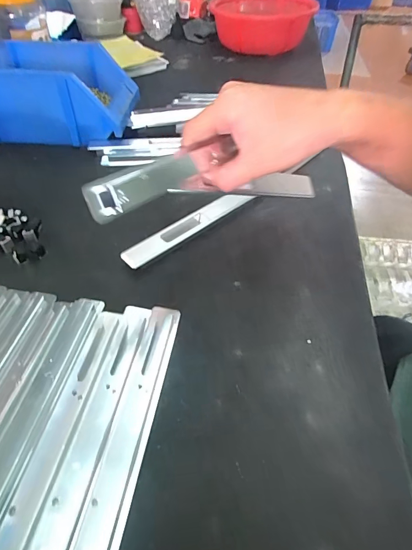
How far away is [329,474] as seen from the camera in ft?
0.853

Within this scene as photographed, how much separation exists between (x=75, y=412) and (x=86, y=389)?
0.74 inches

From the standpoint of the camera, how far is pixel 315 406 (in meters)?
0.286

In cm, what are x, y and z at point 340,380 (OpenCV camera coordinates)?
(11.2, 8.7, 30.1)

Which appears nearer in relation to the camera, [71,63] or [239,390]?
[239,390]

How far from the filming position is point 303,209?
456 mm

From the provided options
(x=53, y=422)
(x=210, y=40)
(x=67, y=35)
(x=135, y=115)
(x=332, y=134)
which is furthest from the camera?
(x=210, y=40)

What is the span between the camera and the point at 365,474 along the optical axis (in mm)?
257

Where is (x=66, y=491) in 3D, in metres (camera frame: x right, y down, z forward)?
(-0.092, 0.142, 0.231)

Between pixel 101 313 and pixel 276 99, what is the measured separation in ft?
0.807

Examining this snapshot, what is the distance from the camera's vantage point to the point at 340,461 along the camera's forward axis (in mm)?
263

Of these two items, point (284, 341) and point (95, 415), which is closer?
point (95, 415)

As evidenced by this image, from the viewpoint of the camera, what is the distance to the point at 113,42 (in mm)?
827

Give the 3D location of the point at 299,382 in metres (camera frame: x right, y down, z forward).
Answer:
(0.078, 0.090, 0.301)

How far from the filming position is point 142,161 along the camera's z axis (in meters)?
0.524

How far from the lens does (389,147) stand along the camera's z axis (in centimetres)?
31.4

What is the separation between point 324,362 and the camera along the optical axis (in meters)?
0.313

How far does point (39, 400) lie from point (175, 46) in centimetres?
95.3

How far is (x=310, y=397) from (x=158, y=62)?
78.1 cm

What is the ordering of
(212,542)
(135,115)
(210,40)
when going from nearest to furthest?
(212,542)
(135,115)
(210,40)

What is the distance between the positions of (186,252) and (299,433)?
22.0 centimetres

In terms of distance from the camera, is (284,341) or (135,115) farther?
(135,115)

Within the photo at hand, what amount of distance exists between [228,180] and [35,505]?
28.1 cm
